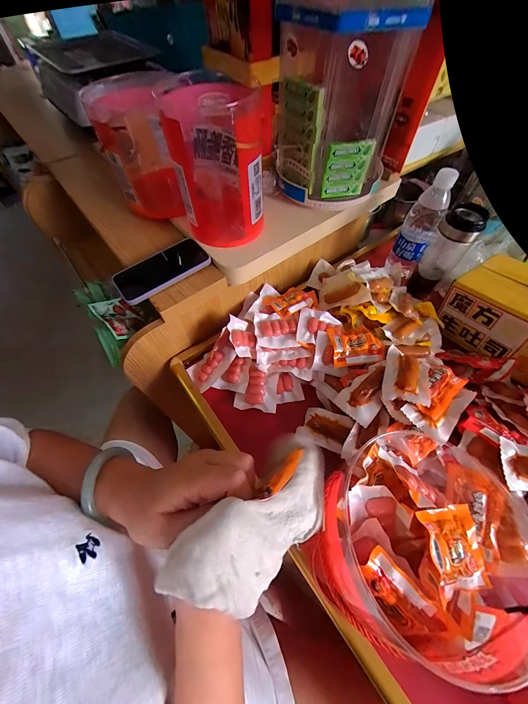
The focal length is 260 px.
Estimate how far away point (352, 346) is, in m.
0.429
